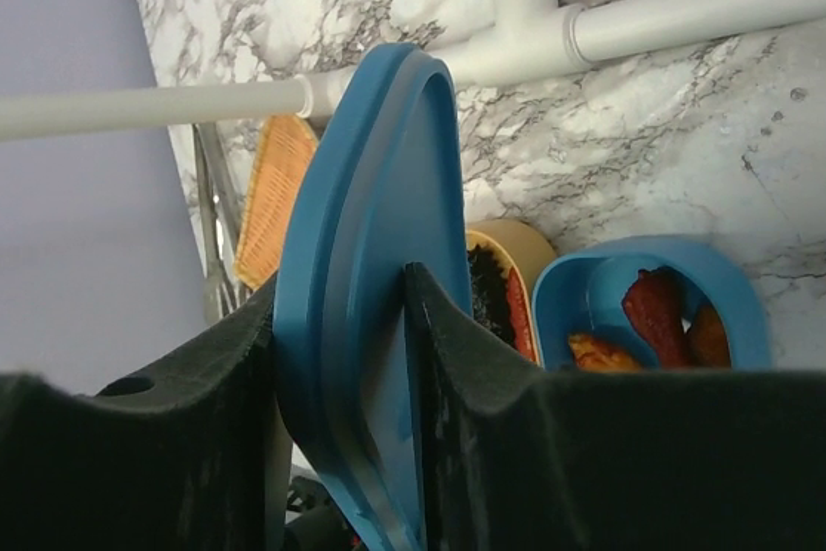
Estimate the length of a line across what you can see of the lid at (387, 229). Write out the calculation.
Actual span ≈ 10.1 cm
Edges: (333, 495), (424, 54)
Apparent span = √((424 − 333)² + (495 − 54)²) = 450 px
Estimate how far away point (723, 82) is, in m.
0.259
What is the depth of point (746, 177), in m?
0.259
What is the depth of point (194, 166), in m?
0.772
